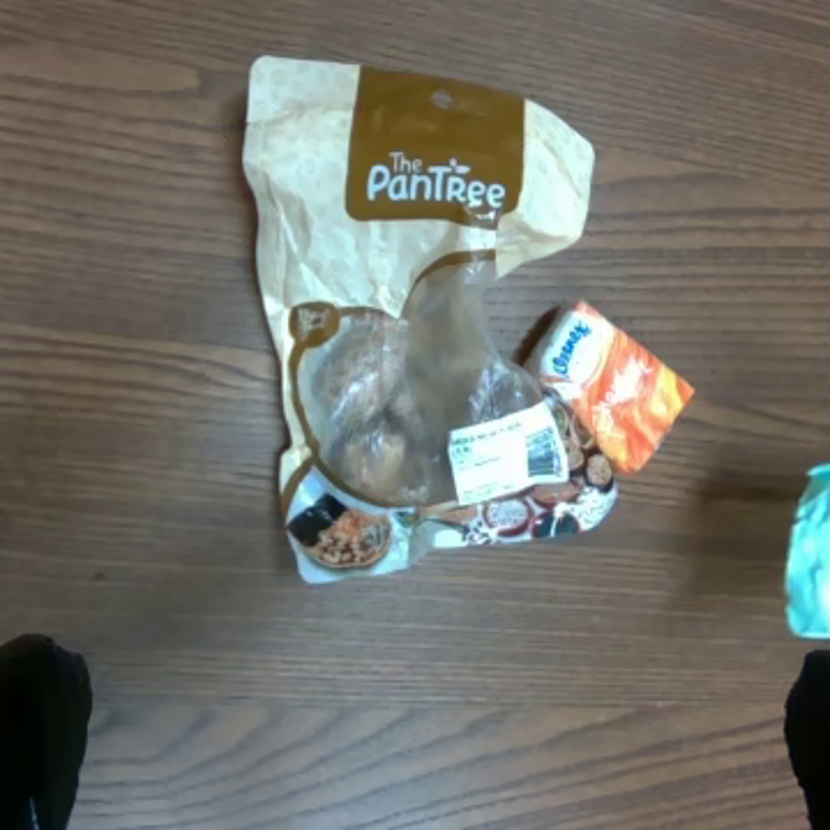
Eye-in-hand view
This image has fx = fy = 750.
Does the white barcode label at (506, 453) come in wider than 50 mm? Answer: No
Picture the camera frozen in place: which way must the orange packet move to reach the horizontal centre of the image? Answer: Left
